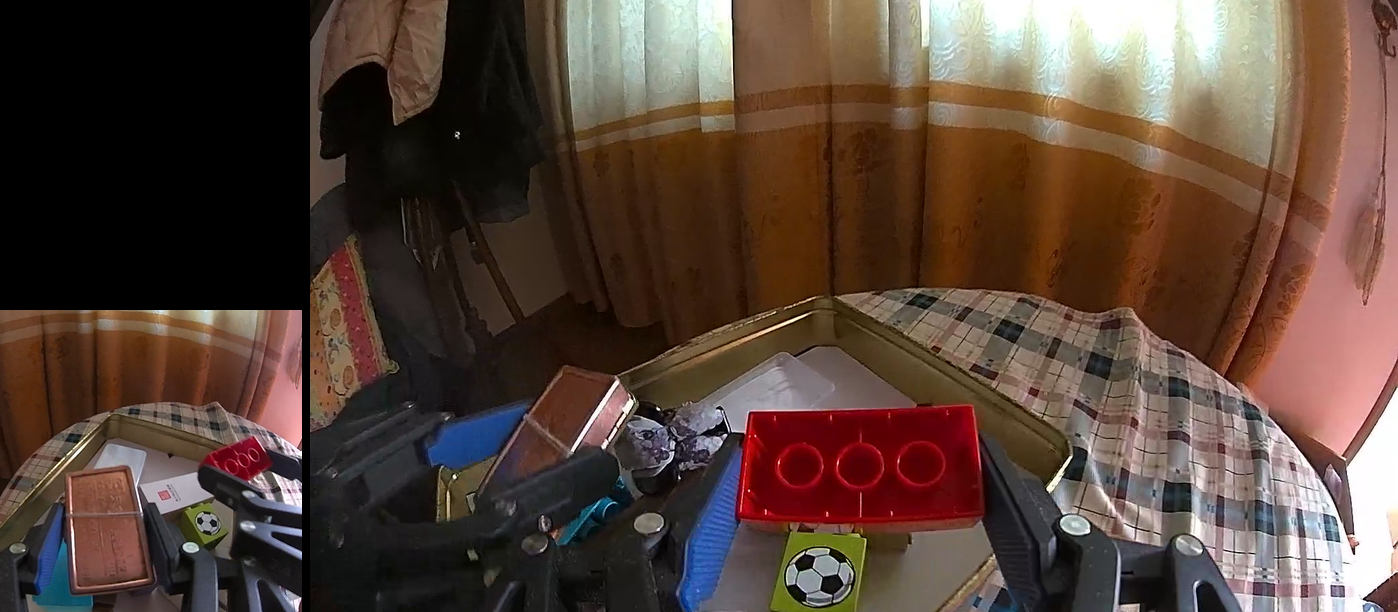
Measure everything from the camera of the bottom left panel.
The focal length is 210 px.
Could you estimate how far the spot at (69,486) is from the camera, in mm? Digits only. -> 115
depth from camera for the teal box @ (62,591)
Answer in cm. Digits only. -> 11.2
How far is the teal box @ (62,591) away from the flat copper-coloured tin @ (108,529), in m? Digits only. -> 0.064
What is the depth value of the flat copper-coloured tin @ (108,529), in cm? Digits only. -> 10.2
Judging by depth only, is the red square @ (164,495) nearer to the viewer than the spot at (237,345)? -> yes
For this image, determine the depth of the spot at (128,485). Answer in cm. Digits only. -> 12.2
